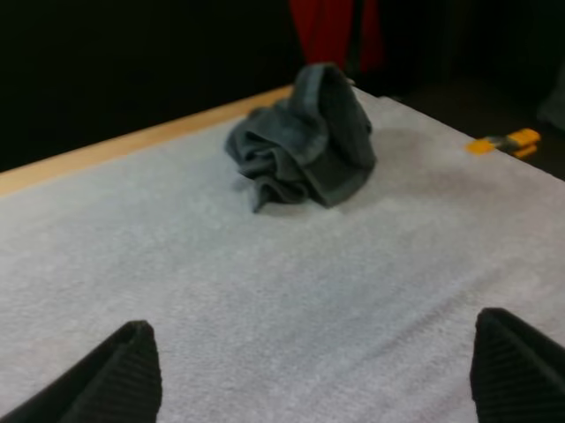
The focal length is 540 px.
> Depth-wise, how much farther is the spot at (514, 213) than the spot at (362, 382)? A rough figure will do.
Roughly 18 cm
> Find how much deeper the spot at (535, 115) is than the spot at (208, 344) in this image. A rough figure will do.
Roughly 78 cm
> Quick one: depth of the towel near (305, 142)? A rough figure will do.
Roughly 61 cm
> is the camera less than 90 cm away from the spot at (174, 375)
Yes
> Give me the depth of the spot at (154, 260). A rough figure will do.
Roughly 55 cm
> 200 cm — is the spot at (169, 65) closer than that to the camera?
Yes
